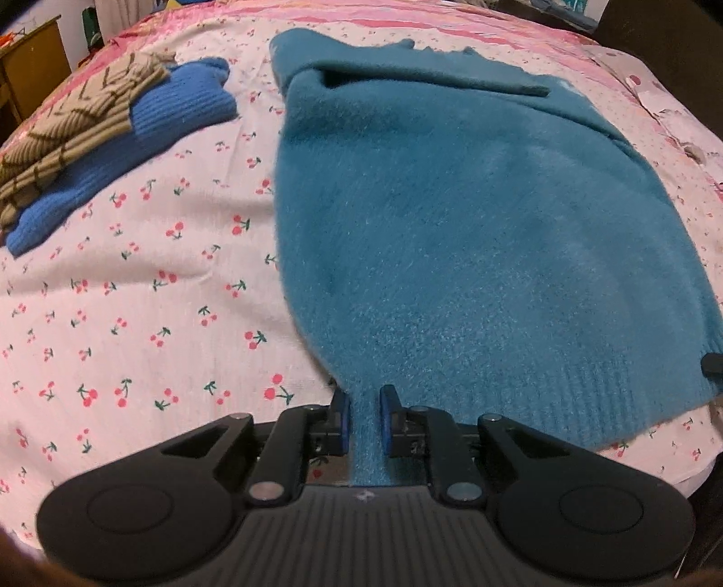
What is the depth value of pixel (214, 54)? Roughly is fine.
roughly 32 centimetres
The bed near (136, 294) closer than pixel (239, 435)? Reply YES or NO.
NO
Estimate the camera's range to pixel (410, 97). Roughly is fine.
roughly 23 centimetres
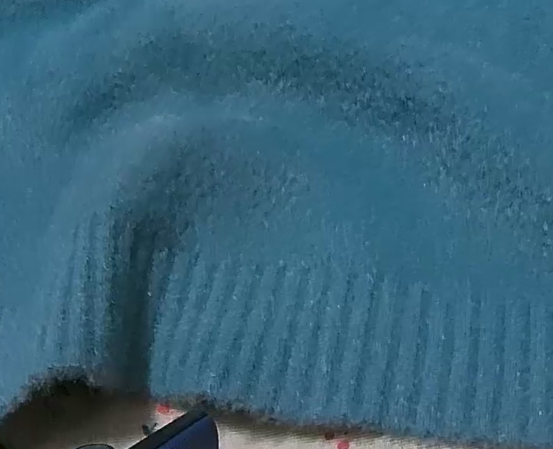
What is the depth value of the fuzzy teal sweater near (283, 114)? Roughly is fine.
roughly 23 centimetres
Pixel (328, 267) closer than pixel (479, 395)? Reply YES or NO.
NO
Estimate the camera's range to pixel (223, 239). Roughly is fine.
roughly 20 centimetres
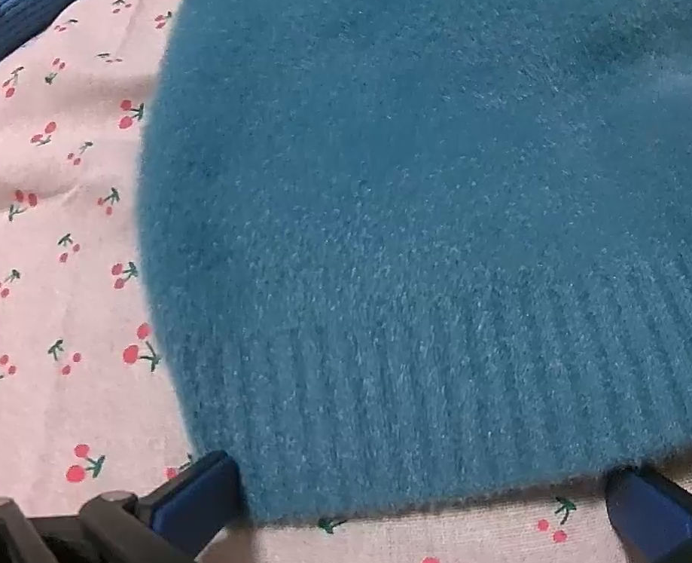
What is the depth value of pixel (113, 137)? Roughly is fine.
roughly 21 centimetres
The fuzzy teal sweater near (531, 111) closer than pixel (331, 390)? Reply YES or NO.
NO
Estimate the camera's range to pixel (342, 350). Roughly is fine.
roughly 14 centimetres
